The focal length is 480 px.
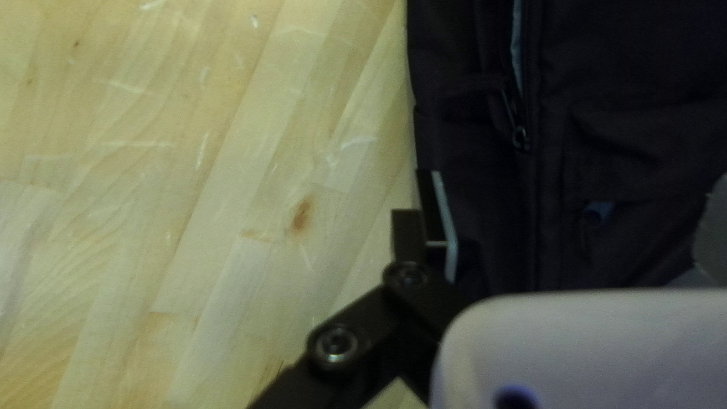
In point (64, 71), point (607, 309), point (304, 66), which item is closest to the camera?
point (607, 309)

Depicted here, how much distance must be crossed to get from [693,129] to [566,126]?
58 mm

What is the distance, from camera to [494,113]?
25.2 cm

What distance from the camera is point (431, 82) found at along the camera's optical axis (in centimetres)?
26.3

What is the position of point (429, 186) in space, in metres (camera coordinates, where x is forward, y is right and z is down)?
(0.154, 0.021, -0.006)

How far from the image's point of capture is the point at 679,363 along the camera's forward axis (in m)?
0.072

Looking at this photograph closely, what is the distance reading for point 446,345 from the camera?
3.42 inches

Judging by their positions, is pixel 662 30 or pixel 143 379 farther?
pixel 143 379

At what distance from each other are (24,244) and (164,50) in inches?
4.30

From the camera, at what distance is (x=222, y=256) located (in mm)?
274

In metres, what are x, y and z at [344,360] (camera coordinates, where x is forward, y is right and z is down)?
(0.100, -0.004, 0.032)

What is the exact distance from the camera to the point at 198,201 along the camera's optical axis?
25.5cm

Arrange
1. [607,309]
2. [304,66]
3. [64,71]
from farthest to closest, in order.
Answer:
1. [304,66]
2. [64,71]
3. [607,309]

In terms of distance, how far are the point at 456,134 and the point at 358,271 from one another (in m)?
0.119

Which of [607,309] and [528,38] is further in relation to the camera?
[528,38]

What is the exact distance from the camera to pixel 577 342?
0.079m

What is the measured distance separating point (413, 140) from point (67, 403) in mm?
245

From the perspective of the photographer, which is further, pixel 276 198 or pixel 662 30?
pixel 276 198

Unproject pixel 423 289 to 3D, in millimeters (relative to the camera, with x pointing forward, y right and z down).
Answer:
(109, 14, 19)

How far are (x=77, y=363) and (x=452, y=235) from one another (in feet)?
0.755

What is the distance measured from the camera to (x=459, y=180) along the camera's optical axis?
276 mm

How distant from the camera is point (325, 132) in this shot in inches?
10.79

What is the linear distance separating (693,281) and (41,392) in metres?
0.354
